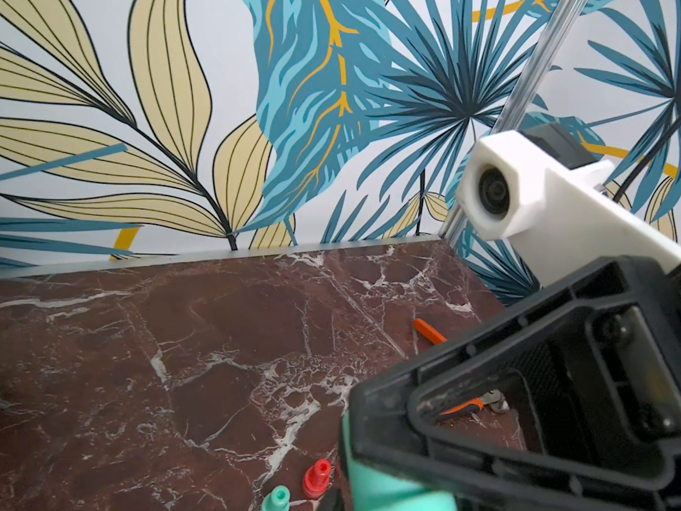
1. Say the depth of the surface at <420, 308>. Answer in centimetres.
Around 69.5 cm
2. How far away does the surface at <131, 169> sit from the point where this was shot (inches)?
Around 21.1 in
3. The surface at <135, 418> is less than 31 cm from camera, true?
No
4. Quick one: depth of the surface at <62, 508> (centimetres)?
Around 35.1 cm
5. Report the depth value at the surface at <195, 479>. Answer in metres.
Around 0.390 m
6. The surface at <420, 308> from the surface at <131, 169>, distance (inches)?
Around 18.7 in
